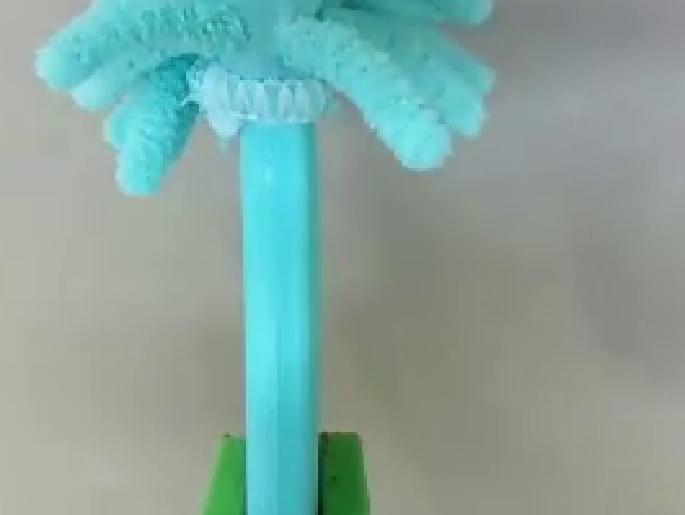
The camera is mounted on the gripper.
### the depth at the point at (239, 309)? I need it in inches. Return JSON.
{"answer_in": 10.2}

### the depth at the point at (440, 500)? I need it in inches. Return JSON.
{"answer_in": 10.4}

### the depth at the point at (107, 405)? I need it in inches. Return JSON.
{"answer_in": 10.6}

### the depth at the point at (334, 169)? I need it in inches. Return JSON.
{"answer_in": 9.7}

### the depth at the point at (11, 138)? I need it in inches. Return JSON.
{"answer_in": 10.1}

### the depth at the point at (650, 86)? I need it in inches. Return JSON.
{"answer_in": 9.2}

